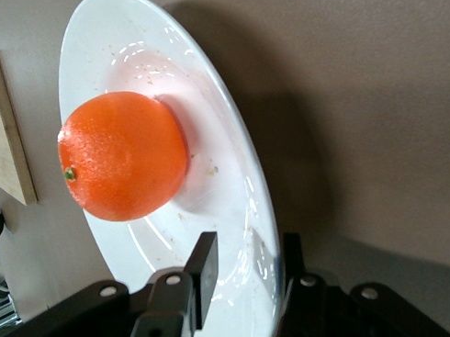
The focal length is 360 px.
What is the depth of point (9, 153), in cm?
54.0
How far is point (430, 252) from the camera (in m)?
0.134
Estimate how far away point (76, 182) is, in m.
0.189
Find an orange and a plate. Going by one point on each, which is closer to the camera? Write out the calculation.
Orange: at (123, 153), depth ~ 18.1 cm
Plate: at (123, 43), depth ~ 21.2 cm
Compare the depths: 18.1 < 21.2
Closer: orange
